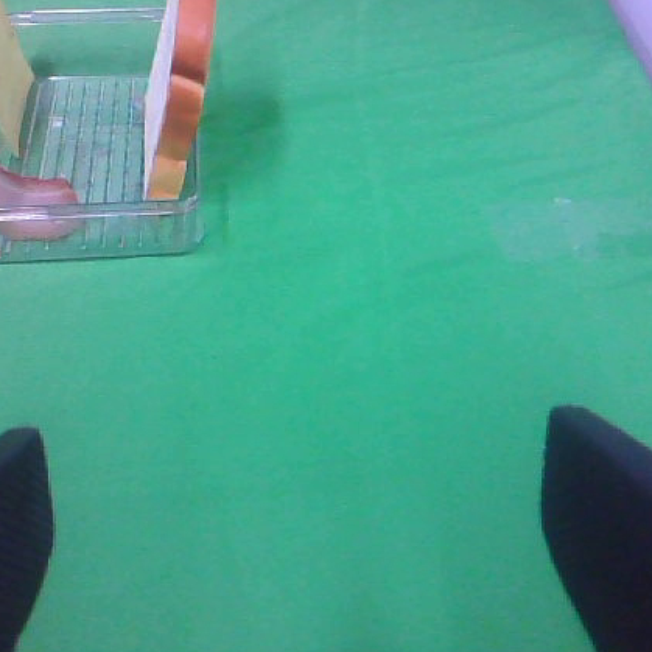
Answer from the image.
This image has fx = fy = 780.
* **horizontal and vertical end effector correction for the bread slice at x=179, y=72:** Left: 4.8 cm / up: 2.4 cm.
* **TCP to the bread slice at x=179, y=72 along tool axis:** 31.1 cm.
